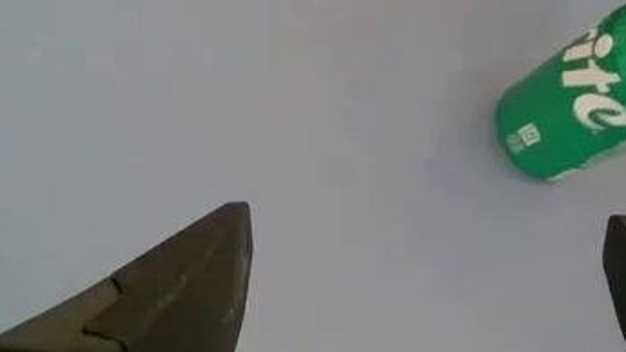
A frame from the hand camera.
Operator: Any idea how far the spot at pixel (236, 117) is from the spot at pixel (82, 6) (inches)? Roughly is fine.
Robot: I'd say 4 inches.
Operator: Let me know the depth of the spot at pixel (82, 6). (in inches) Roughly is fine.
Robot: Around 12 inches.
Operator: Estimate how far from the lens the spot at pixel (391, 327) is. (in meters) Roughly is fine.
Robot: 0.30 meters from the camera.
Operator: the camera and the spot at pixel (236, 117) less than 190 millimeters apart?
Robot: no
